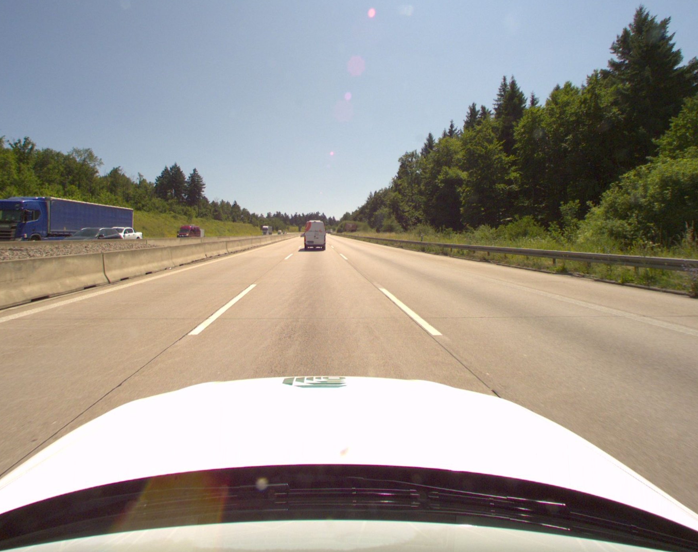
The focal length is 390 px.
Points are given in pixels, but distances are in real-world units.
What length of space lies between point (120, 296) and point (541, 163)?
55827 mm

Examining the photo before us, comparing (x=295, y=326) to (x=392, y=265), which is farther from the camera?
(x=392, y=265)

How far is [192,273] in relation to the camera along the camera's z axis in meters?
14.9

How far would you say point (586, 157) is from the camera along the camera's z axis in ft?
172

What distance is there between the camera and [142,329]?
19.5ft

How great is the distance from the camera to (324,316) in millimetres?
7199

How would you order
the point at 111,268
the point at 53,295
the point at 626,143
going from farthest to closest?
the point at 626,143 → the point at 111,268 → the point at 53,295

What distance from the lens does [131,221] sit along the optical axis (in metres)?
40.1

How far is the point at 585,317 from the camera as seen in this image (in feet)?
24.3

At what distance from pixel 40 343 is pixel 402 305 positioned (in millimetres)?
6322

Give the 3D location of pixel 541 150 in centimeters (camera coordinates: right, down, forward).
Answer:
(2465, -1631, 5150)

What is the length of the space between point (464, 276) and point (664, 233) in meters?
8.58

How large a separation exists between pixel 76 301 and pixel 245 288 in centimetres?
401

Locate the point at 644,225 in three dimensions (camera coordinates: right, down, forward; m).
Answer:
(11.93, -2.14, 17.03)

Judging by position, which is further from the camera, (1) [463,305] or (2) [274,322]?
(1) [463,305]

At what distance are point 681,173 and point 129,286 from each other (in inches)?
792

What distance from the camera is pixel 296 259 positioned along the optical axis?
22.7 metres

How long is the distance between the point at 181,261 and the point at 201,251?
4.11 m

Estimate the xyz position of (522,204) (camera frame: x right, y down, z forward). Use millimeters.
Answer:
(23536, -9986, 55215)

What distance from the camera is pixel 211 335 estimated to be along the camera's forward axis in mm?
5767

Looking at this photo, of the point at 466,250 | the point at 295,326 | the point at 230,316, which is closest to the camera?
the point at 295,326

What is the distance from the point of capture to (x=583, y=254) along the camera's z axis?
14319 millimetres

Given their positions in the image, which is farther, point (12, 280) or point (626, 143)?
point (626, 143)
